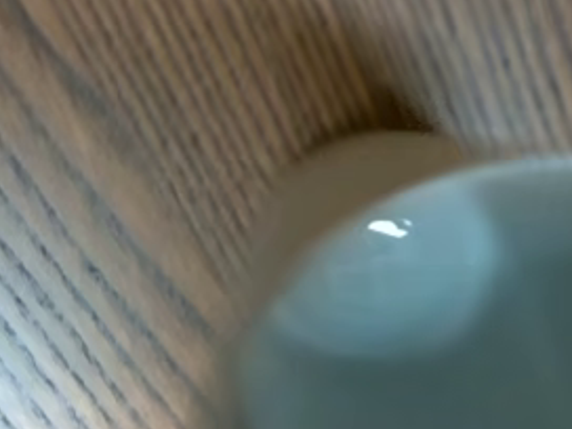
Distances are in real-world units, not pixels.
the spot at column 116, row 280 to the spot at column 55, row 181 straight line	2.5 cm
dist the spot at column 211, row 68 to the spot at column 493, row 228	6.7 cm
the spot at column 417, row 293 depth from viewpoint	14.6 cm
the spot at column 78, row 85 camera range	14.1 cm
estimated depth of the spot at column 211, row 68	14.2 cm
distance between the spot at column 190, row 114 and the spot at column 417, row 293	6.1 cm
